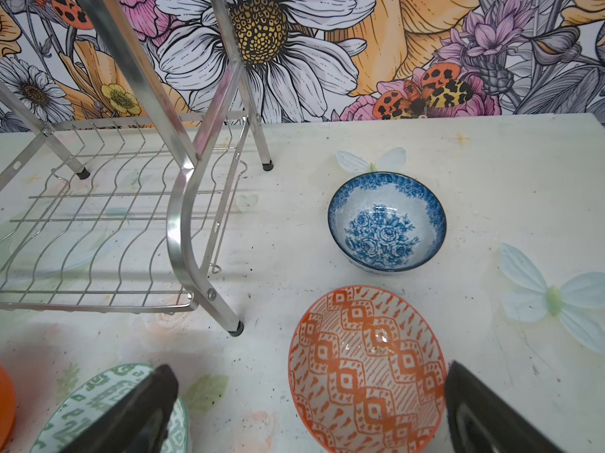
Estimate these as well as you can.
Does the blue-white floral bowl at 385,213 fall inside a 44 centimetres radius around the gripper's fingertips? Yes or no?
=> yes
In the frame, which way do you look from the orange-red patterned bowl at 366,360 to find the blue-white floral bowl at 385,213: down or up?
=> up
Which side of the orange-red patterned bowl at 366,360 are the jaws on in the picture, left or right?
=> left
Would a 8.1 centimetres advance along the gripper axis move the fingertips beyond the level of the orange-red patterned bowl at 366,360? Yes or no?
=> no
